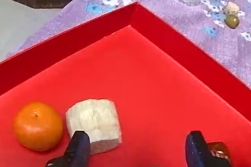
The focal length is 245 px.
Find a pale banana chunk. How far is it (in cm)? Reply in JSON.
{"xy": [94, 125], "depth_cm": 15.2}
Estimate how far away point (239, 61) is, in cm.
33.7
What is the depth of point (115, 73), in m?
0.23
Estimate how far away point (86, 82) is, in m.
0.21
